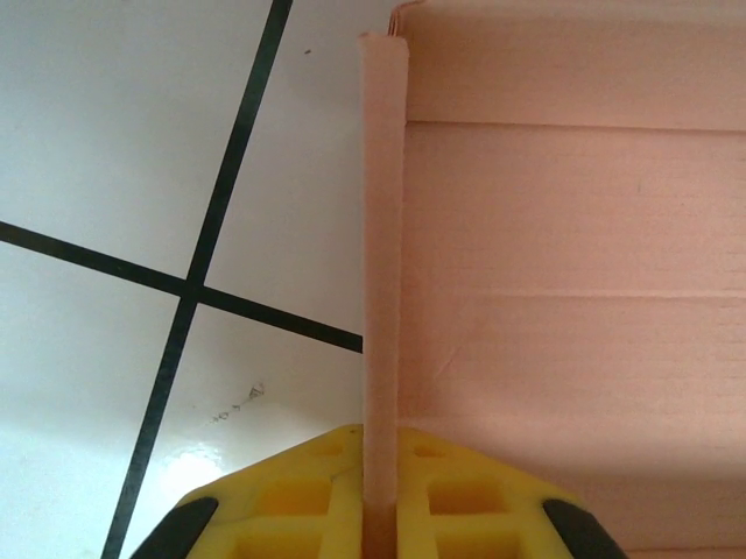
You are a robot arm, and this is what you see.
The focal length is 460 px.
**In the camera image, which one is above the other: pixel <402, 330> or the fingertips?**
Pixel <402, 330>.

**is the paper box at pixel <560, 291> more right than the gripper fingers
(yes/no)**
Yes.

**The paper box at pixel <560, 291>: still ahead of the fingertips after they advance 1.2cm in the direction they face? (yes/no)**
Yes.

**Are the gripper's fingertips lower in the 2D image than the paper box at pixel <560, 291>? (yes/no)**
Yes.

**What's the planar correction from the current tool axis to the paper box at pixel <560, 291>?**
4.2cm to the right and 2.3cm up.

